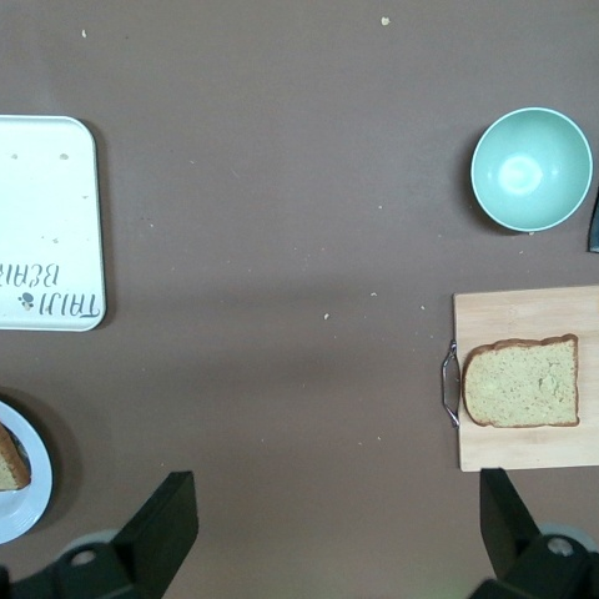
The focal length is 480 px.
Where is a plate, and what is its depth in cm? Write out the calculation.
Location: (36, 280)
Endpoints: (36, 116), (36, 330)
Span in the image = 330 - 116 = 214 px
Real span ≈ 26.7 cm
Depth = focal length × real span / span in the image = 480 × 26.7 / 214 = 59.9 cm
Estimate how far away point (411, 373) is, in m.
0.621
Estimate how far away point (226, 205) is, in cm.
59.4
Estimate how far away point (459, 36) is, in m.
0.553
